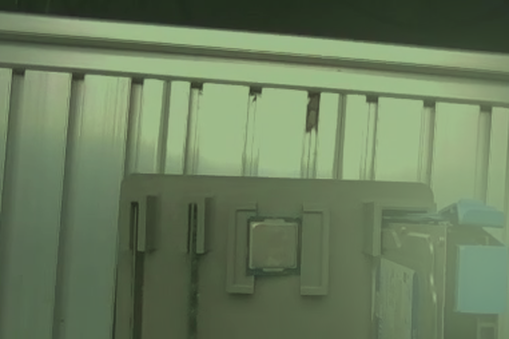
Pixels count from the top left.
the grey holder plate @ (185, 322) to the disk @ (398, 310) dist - 15 centimeters.
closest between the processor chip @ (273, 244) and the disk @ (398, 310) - The disk.
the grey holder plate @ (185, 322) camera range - 35 centimeters.
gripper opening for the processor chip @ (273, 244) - 3 centimeters.
